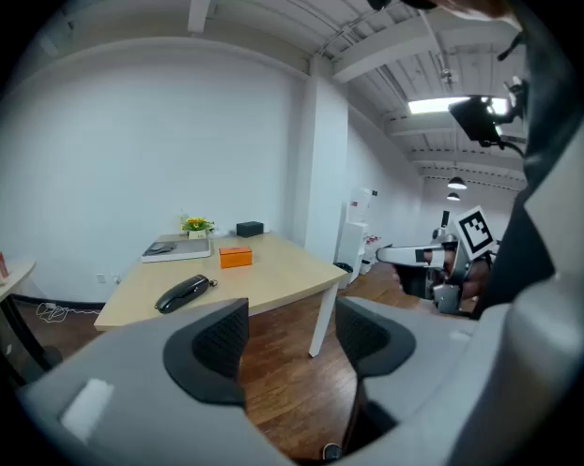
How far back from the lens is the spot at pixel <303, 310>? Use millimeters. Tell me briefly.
From the viewpoint of this photo, the spot at pixel <303, 310> is 1482 millimeters away.
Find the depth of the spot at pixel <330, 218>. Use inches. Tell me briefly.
The estimated depth of the spot at pixel <330, 218> from the camera is 61.7 inches.
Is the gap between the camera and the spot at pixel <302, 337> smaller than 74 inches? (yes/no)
yes
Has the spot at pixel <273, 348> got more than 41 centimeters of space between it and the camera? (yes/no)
yes
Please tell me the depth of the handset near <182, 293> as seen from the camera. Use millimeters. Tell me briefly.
The handset near <182, 293> sits 371 millimeters from the camera.
